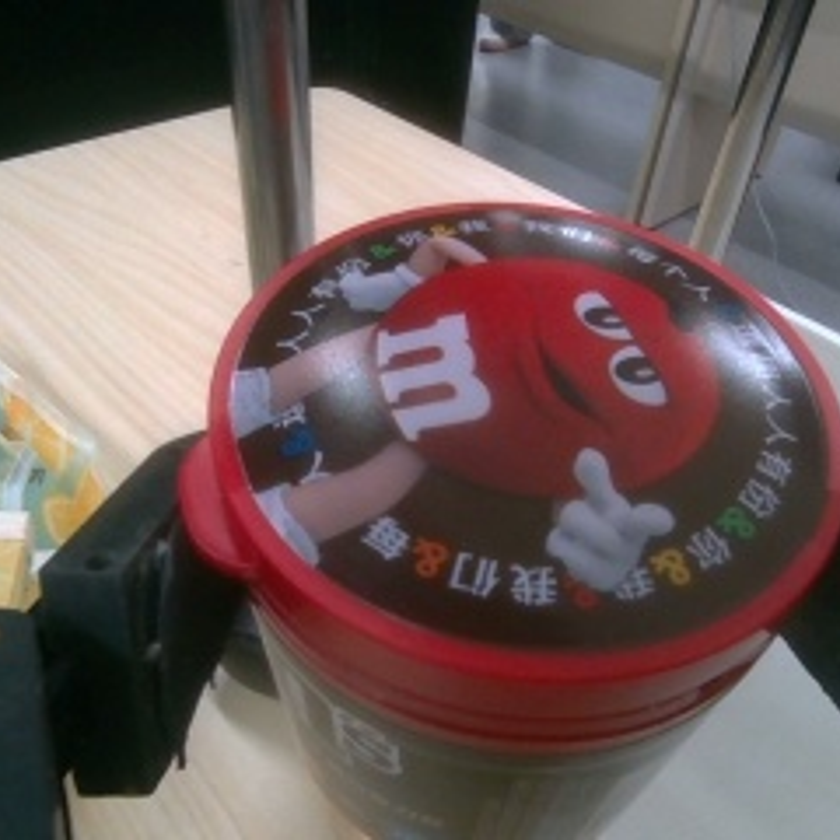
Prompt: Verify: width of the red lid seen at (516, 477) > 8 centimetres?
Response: no

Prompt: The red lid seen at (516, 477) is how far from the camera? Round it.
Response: 7 centimetres

